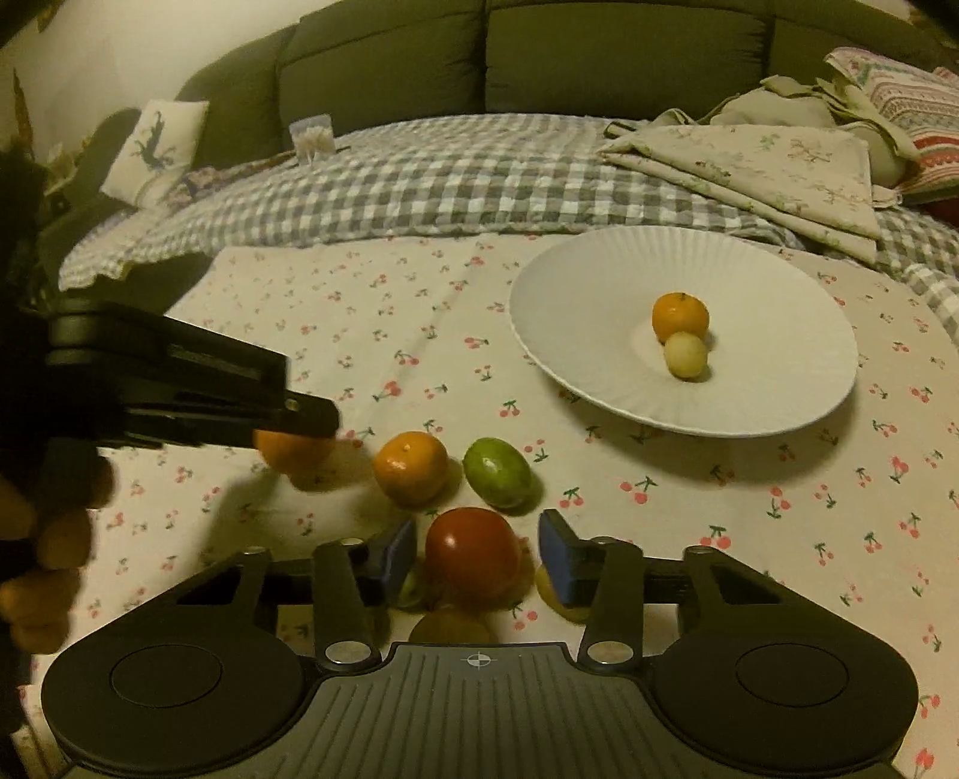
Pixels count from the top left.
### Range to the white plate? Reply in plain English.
The white plate appears at a camera distance of 278 millimetres.

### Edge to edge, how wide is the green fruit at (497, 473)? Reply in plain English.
The green fruit at (497, 473) is approximately 27 millimetres in width.

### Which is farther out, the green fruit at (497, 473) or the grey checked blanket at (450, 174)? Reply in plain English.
For the green fruit at (497, 473) versus the grey checked blanket, the deeper object is the grey checked blanket.

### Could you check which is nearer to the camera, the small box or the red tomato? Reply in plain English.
In this photo, of the small box and the red tomato, the one closer to the camera is the red tomato.

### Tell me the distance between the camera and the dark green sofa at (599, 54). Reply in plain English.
The photo places the dark green sofa at a depth of 624 millimetres.

